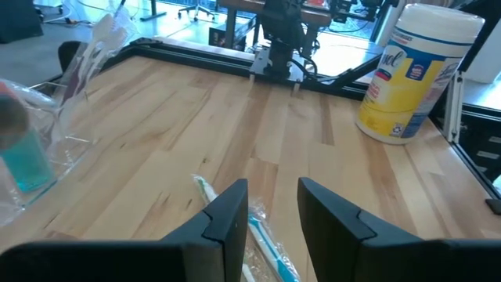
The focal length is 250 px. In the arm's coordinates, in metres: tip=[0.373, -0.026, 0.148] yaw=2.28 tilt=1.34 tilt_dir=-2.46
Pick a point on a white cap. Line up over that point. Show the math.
White cap: pixel (435, 22)
Spot straight below the gripper: below the image
Offset right in the image ~ 0.231 m
Offset up in the image ~ 0.294 m
Image right, in the arm's axes = (cos(yaw), sin(yaw)) = (cos(2.28), sin(2.28)) = (-0.651, 0.759)
Image up, in the arm's axes = (-sin(yaw), cos(yaw)) = (-0.759, -0.651)
Move = offset right * image right + offset up * image up = 0.231 * (-0.651, 0.759) + 0.294 * (-0.759, -0.651) = (-0.374, -0.016) m
New position = tip + move = (0.373, -0.026) + (-0.374, -0.016) = (-0.001, -0.042) m
Length of the move = sqrt((-0.374)**2 + (-0.016)**2) = 0.374 m
Lined up to begin with (within 0.02 m)? 0.374 >= 0.02, so no
